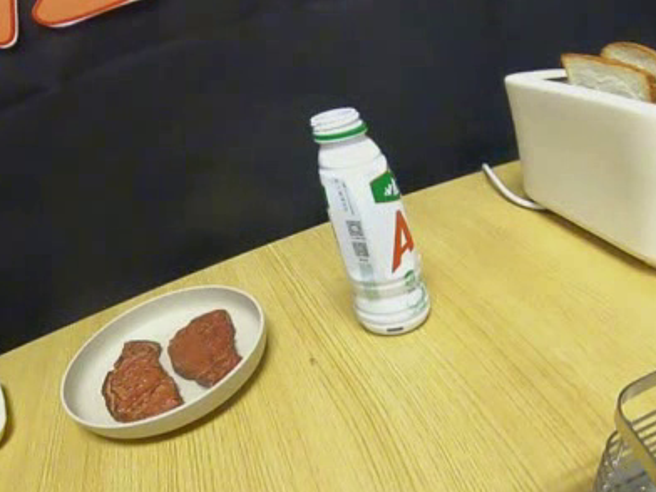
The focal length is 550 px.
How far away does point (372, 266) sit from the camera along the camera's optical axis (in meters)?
0.397

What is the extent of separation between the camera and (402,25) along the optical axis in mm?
691

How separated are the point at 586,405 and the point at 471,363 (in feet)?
0.321

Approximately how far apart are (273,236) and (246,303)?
0.916ft

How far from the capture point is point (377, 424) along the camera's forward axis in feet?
1.140

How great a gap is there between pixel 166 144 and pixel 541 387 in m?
0.535

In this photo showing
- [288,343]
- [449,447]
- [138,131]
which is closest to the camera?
[449,447]

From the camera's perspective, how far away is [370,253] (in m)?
0.391

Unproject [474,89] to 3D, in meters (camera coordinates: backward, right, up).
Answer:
(-0.748, 0.229, 0.267)

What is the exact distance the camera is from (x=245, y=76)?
0.664 m

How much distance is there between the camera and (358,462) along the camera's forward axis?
1.040 ft

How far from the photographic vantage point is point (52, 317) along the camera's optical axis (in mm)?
699

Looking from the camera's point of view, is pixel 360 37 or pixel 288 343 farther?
pixel 360 37

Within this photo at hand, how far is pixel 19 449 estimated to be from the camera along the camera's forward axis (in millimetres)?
395

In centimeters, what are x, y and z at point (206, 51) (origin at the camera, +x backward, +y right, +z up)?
(-63.8, -12.7, 28.7)

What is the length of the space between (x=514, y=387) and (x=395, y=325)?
0.360 feet

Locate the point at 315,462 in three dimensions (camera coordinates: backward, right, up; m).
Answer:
(-0.323, -0.002, -0.157)

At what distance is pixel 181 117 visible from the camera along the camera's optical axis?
0.658m

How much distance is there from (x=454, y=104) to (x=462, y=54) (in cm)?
8.9

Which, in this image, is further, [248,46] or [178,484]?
[248,46]

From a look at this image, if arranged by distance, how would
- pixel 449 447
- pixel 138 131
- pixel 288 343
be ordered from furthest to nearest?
pixel 138 131 → pixel 288 343 → pixel 449 447

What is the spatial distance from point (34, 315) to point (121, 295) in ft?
0.449
